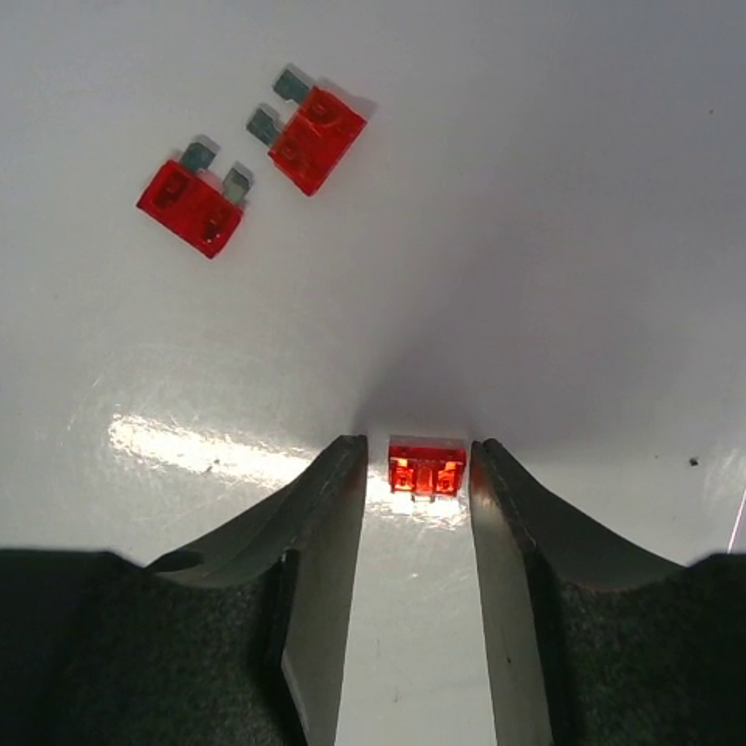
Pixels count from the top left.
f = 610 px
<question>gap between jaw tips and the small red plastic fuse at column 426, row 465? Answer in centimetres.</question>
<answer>0.6 centimetres.</answer>
